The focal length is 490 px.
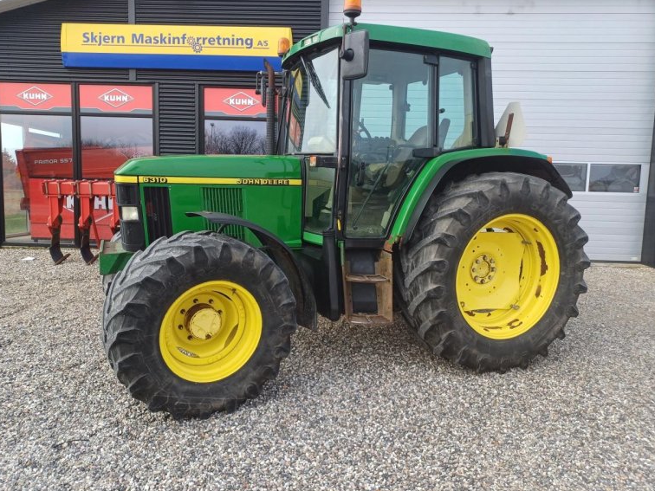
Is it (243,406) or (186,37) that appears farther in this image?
(186,37)

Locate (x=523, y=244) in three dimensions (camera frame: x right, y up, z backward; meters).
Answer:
(1.37, 0.01, -3.42)

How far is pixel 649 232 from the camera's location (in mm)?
7538

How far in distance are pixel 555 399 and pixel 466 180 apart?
4.69ft

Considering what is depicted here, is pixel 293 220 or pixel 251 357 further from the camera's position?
pixel 293 220

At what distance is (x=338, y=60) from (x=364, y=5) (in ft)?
17.3

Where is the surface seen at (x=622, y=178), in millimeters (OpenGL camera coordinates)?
(4552, 1029, -7540)

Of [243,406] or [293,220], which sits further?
[293,220]

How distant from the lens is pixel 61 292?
524 cm

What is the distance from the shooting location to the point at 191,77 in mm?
7474

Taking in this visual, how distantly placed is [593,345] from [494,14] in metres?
5.64

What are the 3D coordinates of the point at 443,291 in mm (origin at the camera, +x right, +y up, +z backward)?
(696, -276, -2937)

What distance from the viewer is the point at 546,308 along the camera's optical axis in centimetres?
330

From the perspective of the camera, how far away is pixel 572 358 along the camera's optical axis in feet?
11.3

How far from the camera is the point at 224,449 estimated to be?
2263 millimetres

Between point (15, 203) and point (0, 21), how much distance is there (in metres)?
2.81

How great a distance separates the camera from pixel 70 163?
7.78 metres

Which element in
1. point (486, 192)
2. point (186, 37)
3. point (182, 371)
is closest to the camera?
point (182, 371)

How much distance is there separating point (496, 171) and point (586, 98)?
5.18 m

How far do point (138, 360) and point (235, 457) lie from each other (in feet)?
2.18

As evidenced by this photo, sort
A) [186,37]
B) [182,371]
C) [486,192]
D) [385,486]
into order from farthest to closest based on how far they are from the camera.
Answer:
1. [186,37]
2. [486,192]
3. [182,371]
4. [385,486]

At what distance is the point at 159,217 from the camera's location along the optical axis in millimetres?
3066

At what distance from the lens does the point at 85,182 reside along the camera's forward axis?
20.5 ft
